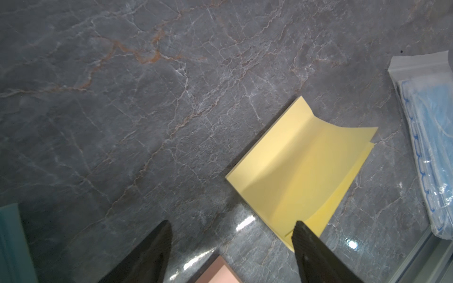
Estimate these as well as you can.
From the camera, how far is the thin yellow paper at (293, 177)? Roughly 0.130 m
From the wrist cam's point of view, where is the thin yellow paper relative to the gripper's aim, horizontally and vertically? Right by 0.052 m, up by 0.004 m
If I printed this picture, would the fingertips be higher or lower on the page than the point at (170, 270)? Higher
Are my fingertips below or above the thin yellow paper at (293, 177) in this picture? Below
